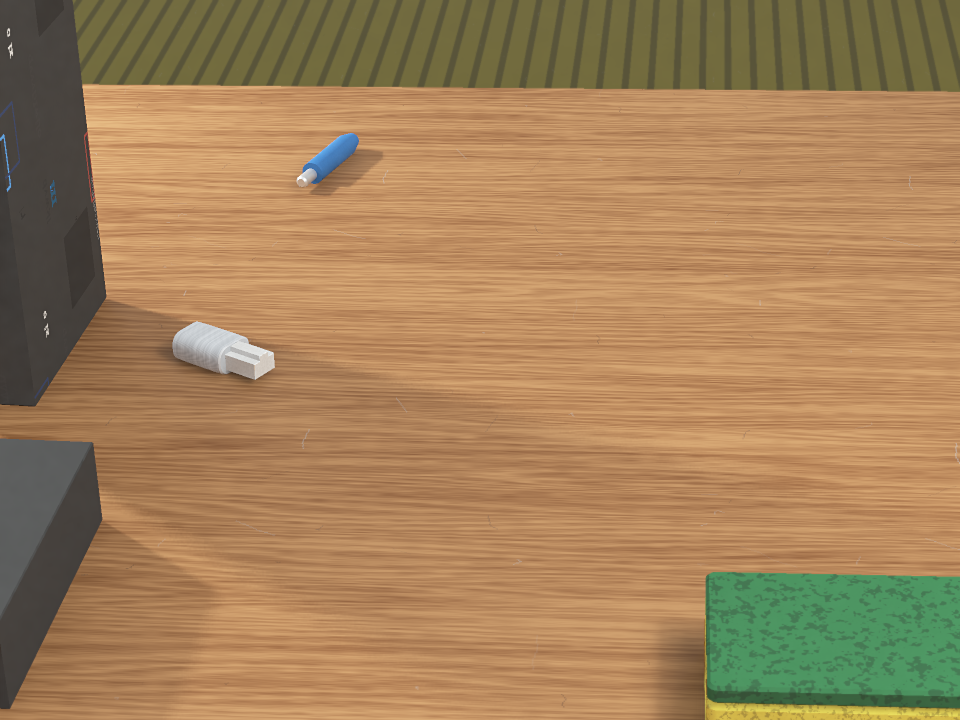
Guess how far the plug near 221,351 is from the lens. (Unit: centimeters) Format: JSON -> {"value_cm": 90.0}
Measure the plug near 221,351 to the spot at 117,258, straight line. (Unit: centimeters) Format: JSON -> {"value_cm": 12.1}
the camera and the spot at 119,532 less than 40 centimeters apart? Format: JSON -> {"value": false}
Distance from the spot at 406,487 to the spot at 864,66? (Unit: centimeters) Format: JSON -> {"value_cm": 282.0}
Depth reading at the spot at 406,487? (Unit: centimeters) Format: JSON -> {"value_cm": 83.0}
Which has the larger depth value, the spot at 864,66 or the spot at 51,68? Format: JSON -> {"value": "spot at 864,66"}
